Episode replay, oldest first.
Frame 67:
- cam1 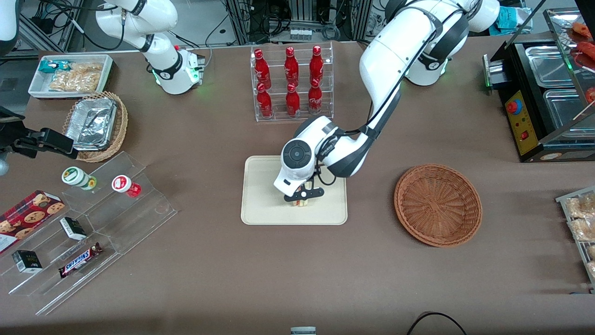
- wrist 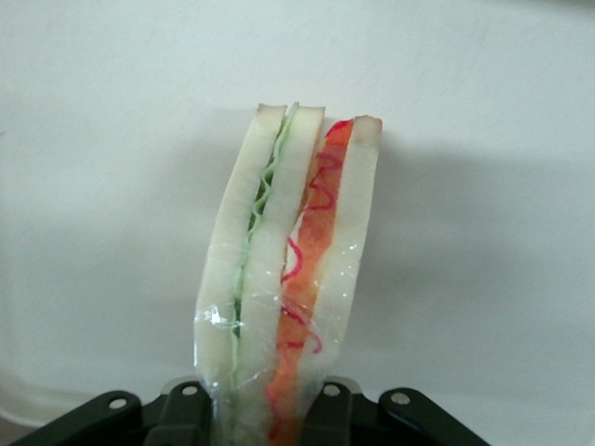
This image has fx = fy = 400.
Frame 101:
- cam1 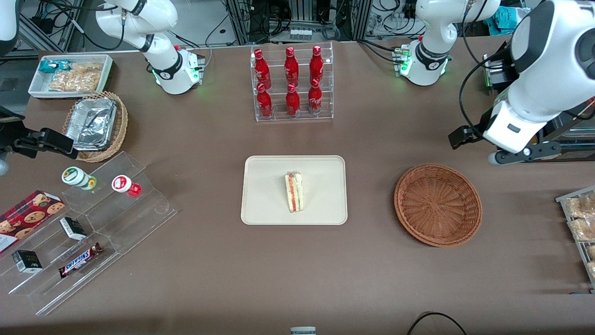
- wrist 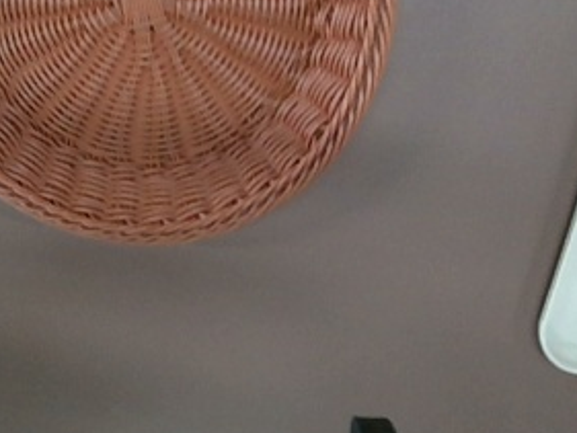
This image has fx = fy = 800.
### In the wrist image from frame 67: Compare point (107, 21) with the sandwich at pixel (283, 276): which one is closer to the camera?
The sandwich at pixel (283, 276).

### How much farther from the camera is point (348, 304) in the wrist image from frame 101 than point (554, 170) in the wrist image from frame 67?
39.1 cm.

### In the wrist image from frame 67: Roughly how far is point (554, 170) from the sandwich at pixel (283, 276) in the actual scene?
Approx. 14.9 cm.

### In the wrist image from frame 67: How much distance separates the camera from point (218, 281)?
Approx. 11.8 cm.

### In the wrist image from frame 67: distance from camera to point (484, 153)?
Approx. 18.6 cm.

